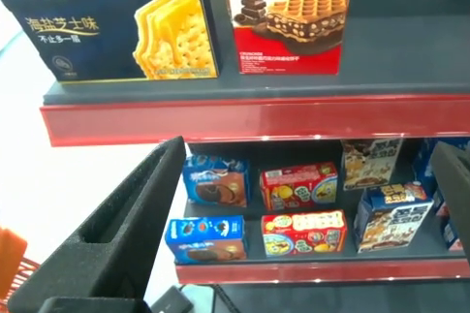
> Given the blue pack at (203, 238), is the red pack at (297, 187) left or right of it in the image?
Right.
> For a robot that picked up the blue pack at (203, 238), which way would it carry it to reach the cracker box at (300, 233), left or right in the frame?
Right.
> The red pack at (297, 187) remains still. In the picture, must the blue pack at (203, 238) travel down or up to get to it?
Up.
